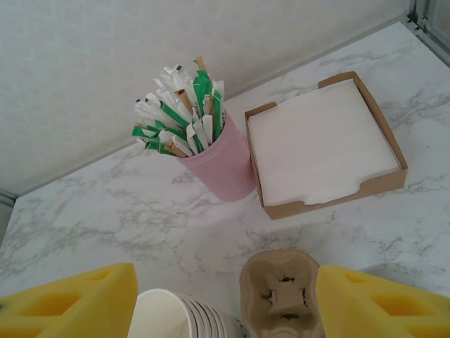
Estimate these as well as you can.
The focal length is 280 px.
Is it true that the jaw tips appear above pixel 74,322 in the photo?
Yes
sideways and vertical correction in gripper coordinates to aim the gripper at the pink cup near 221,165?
Left 0.8 centimeters; down 10.7 centimeters
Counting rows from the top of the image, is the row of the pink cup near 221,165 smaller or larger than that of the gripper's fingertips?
Smaller
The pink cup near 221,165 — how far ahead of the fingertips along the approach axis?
~32.1 centimeters
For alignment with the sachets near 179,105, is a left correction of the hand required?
Yes
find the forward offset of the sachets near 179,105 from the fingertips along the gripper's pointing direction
~29.0 centimeters
